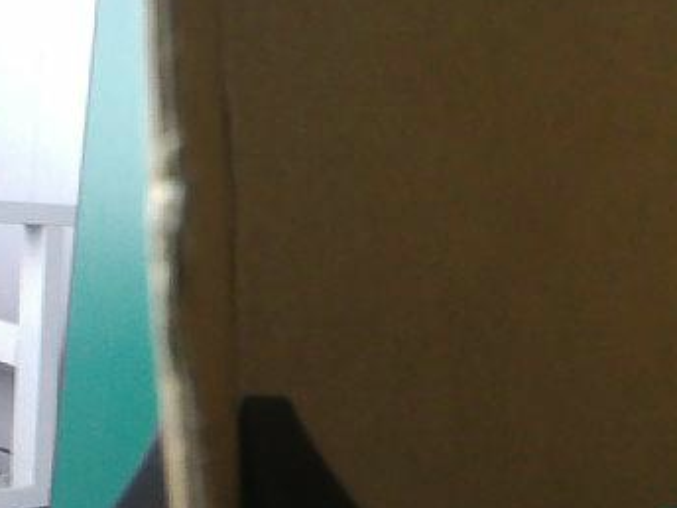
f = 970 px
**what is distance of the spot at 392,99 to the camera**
Roughly 168 mm

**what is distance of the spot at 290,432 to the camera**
Roughly 106 mm

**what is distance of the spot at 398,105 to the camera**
Roughly 169 mm

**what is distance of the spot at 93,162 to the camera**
Roughly 587 mm

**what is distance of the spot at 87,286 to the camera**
Roughly 587 mm

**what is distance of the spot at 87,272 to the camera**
Roughly 588 mm

